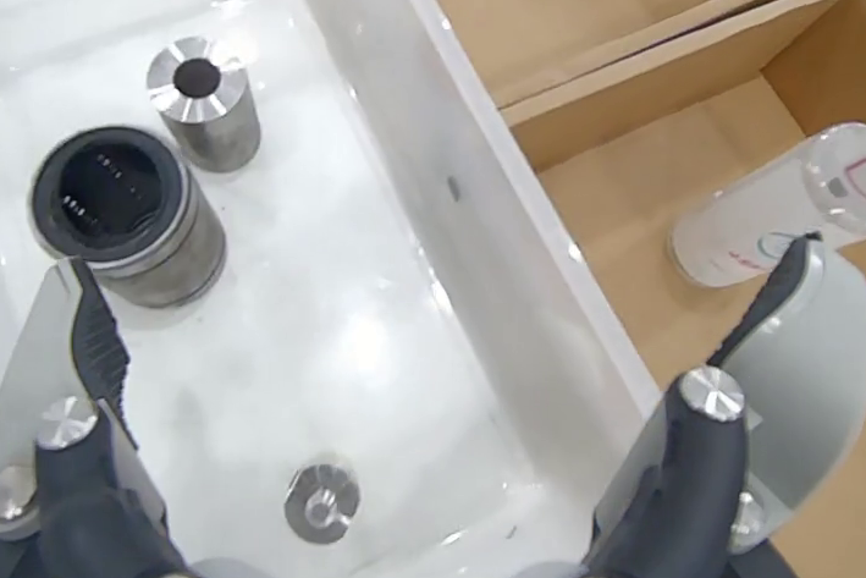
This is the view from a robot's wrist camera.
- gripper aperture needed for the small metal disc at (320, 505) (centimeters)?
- 2.2 cm
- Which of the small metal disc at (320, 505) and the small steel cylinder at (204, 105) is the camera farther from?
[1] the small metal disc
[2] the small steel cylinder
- 2
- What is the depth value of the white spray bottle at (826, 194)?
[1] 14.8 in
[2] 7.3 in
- 2
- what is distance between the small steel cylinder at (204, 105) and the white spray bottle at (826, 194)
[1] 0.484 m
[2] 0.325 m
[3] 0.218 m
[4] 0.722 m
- 3
